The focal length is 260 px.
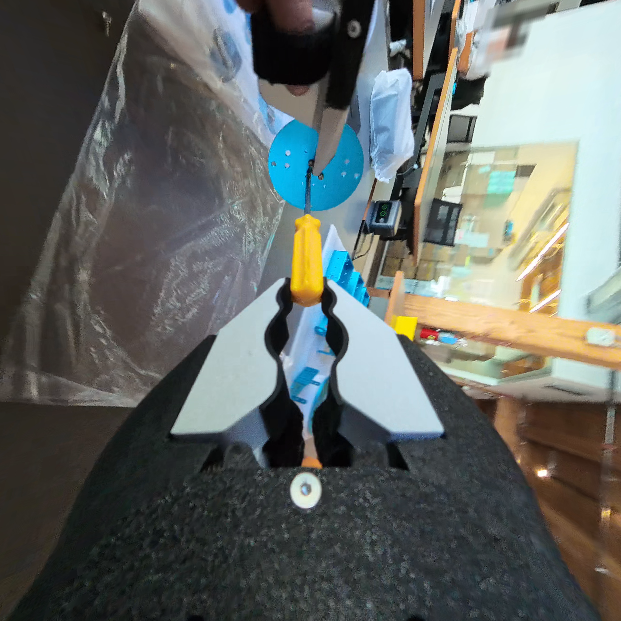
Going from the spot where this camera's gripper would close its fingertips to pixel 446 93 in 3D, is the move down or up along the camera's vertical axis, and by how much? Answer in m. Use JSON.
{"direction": "up", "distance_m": 1.300}

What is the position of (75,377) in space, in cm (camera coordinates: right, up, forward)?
(-13.5, -3.9, 15.0)

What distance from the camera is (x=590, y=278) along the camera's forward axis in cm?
331.5

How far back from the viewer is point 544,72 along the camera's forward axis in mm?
4338

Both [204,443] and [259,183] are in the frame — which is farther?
[259,183]

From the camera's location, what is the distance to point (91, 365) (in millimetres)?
156

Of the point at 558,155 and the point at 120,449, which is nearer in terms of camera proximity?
the point at 120,449

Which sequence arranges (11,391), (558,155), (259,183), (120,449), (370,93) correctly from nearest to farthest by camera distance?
(120,449) < (11,391) < (259,183) < (370,93) < (558,155)

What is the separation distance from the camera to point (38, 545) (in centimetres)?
14.9

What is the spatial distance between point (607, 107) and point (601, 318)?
135.65 inches

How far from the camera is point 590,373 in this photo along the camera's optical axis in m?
3.078

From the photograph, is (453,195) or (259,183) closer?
(259,183)

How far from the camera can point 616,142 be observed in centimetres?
369.1

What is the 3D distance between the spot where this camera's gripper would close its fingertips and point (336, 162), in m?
0.127

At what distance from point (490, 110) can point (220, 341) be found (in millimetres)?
6441

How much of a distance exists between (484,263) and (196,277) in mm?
4700

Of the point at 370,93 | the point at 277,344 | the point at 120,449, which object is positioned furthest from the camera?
the point at 370,93

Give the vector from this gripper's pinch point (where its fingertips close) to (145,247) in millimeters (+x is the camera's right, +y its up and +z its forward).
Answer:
(-108, 27, 20)

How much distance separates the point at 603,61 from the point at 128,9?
23.330 feet

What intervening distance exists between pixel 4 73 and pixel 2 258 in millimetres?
77

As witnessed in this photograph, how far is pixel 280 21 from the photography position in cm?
12.7

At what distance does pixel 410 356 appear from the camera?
0.085 m

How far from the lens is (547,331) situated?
2132 millimetres

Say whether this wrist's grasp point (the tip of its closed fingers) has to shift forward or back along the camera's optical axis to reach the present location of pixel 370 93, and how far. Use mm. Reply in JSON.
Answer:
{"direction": "forward", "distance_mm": 326}

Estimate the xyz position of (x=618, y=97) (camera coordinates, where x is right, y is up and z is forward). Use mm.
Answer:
(4545, 3150, 3848)

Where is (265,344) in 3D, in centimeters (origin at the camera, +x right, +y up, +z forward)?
(-1.5, -1.2, 8.9)

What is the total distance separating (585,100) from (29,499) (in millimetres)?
6732
